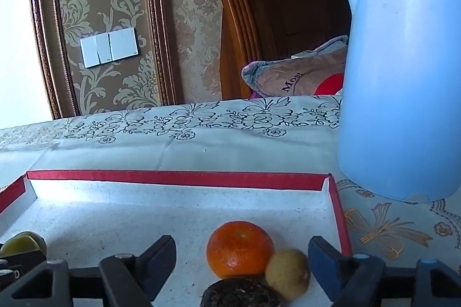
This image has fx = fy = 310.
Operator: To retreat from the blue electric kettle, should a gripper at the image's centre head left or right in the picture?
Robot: left
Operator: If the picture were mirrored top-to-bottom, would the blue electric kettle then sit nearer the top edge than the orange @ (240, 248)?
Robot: no
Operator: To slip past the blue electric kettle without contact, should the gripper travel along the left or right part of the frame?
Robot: left
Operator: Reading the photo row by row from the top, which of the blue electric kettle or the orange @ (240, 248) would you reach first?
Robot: the blue electric kettle
